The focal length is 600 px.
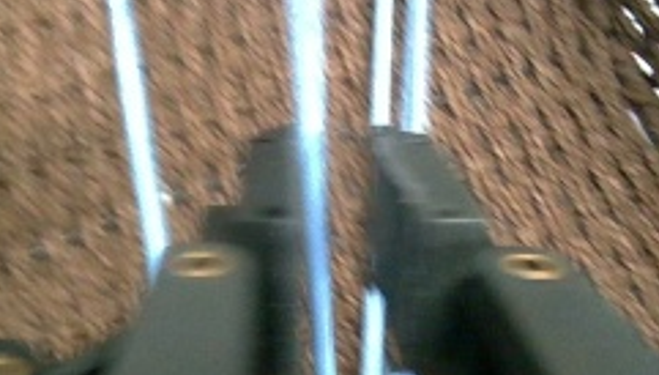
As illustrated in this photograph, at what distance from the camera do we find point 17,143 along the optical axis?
17.8 centimetres

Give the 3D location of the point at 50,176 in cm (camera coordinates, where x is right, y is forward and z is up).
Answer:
(-8.5, 17.7, 0.3)

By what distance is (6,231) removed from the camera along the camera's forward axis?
0.556ft

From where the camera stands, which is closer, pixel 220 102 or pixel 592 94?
pixel 220 102

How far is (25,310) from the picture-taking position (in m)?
0.164

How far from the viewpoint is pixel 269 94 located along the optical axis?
0.199m

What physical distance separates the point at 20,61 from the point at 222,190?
0.253ft

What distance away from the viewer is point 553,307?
0.071 metres

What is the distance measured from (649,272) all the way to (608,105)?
0.199 feet

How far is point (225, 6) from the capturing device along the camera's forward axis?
0.677ft

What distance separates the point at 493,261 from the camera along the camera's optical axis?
81 millimetres

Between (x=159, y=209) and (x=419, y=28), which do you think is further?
(x=419, y=28)

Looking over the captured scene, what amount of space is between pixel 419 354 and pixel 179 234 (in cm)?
11.0

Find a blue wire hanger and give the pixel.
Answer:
(310,108)

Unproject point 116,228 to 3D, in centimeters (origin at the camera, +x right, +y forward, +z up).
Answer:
(-6.5, 17.6, -1.2)

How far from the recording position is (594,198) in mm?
207

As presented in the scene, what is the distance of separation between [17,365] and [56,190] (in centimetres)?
12.6

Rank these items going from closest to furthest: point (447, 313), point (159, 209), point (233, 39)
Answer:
point (447, 313)
point (159, 209)
point (233, 39)
